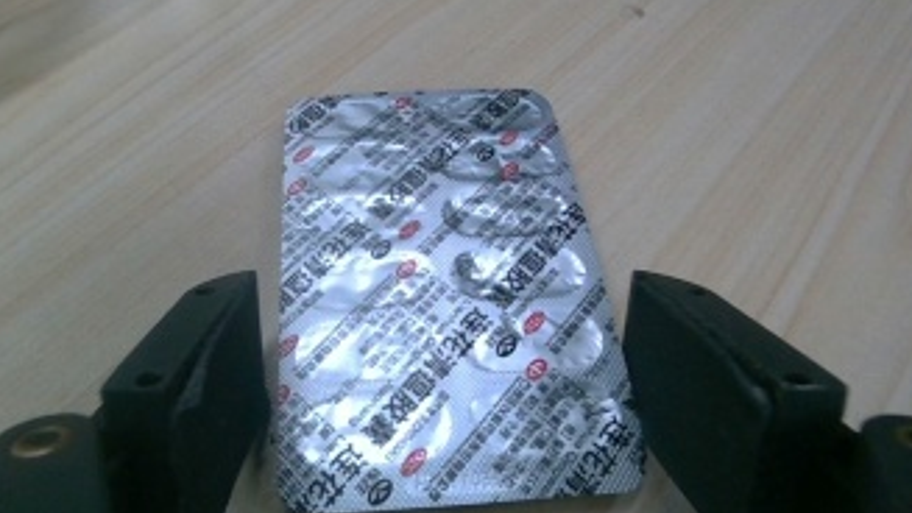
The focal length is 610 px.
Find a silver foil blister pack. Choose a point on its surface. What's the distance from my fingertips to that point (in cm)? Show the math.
Where the fingertips would meet: pixel (436, 316), depth: about 11.4 cm
Silver foil blister pack: pixel (456, 391), depth: about 8.8 cm
Forward = object depth - fingertip depth = 8.8 - 11.4 = -2.6 cm
Right of the fingertips: about 0.1 cm
Down from the fingertips: about 0.9 cm
Distance = sqrt(forward^2 + right^2 + down^2) = sqrt((-2.6)^2 + 0.1^2 + 0.9^2) = 2.8 cm
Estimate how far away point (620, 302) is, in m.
0.10
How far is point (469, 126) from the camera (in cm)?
11.7
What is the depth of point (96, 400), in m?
0.11
